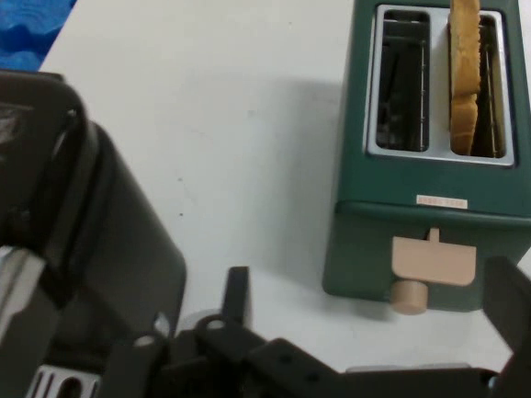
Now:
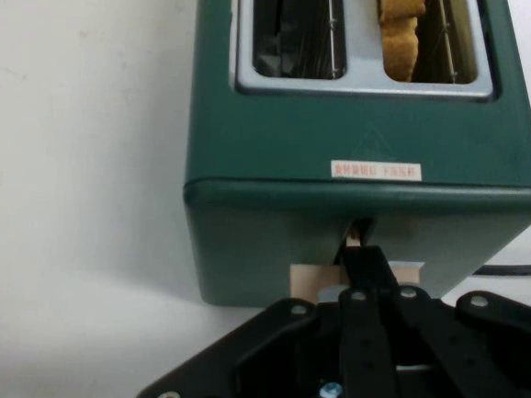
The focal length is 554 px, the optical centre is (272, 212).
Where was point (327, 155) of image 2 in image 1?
[414, 192]
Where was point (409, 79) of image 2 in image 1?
[467, 153]
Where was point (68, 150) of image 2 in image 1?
[238, 187]
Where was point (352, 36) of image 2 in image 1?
[433, 128]
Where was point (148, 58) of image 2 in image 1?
[292, 129]
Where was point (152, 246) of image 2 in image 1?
[290, 254]
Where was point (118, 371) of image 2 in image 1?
[266, 330]
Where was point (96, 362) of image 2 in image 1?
[253, 323]
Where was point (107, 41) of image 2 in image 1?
[265, 117]
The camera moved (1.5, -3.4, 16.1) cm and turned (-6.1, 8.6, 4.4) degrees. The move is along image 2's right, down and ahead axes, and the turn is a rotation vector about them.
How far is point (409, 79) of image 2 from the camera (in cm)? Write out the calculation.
Match in image 1: (467, 153)
Lens distortion: small
Without the rotation = (467, 153) rotated by (6.1, -8.6, -4.4) degrees = (373, 85)
Parallax in x = 373 - 409 = -36 px
Pixels from centre = 373 - 272 = 101 px
Depth = (focal length · move right - pixels from centre · move ahead) / parallax = (554 · 1.5 - 101 · 16.1) / (-36) = (831 - 1626.1) / (-36) = -795.1 / (-36) = 22.1 cm
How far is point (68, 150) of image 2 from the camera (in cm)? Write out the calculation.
Match in image 1: (238, 187)
Lens distortion: small
Without the rotation = (238, 187) rotated by (6.1, -8.6, -4.4) degrees = (148, 132)
Parallax in x = 148 - 68 = 80 px
Pixels from centre = 148 - 272 = -124 px
Depth = (focal length · move right - pixels from centre · move ahead) / parallax = (554 · 1.5 - (-124) · 16.1) / 80 = (831 - (-1996.4)) / 80 = 2827.4 / 80 = 35.3 cm
